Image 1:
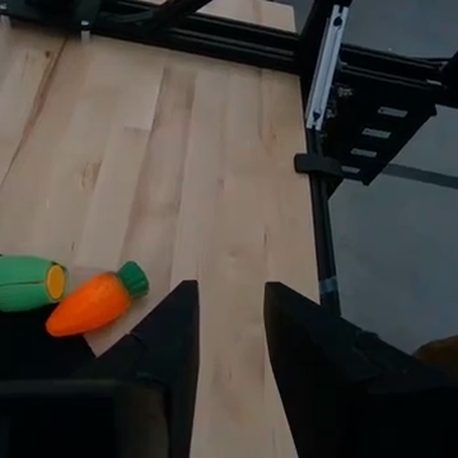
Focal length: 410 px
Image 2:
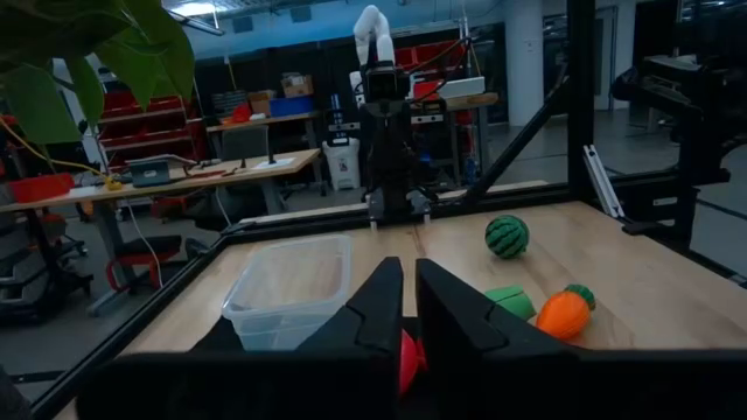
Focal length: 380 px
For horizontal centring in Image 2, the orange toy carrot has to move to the left.
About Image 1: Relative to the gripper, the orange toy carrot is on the left.
